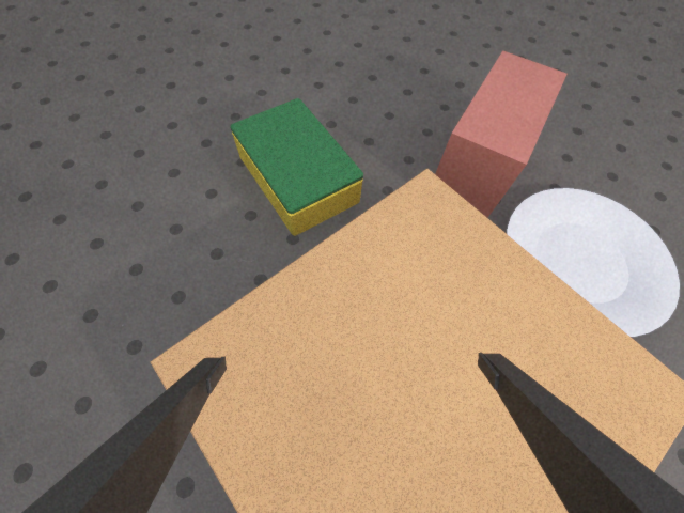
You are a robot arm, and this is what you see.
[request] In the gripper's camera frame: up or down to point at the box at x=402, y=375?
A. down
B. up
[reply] A
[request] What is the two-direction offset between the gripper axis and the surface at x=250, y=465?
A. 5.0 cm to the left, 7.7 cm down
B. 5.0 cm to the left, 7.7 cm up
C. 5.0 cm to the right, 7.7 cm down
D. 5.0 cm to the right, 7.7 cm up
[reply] A
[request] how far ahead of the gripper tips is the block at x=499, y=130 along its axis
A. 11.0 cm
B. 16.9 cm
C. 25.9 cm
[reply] B
